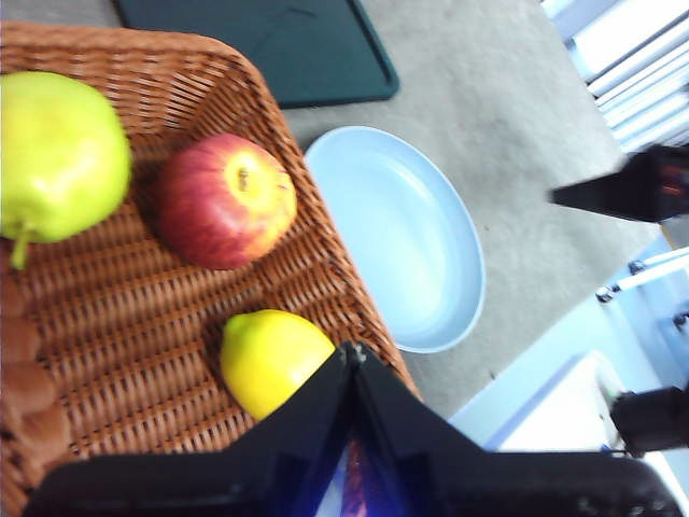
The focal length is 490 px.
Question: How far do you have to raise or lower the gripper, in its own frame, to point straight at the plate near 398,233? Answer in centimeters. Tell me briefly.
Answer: Shift 6.0 cm down.

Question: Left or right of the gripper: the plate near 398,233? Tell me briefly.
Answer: Right!

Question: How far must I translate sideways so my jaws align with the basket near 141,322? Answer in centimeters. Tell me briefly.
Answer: Close to 11.5 cm left.

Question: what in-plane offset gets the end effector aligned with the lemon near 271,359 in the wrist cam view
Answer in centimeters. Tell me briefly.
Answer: Adjust 4.2 cm left and 6.5 cm down.

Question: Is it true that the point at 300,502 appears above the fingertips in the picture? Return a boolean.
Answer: False.

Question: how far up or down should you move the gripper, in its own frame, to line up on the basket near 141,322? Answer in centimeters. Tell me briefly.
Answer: Shift 5.5 cm down.

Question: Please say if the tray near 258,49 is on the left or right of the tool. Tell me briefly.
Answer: I'm going with left.

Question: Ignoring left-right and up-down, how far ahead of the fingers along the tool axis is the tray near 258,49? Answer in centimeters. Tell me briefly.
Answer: Close to 33.2 cm.

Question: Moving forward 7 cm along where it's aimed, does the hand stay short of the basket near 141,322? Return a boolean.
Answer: True

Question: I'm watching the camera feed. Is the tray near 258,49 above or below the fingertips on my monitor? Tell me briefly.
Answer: In the image, the tray near 258,49 is above the fingertips.

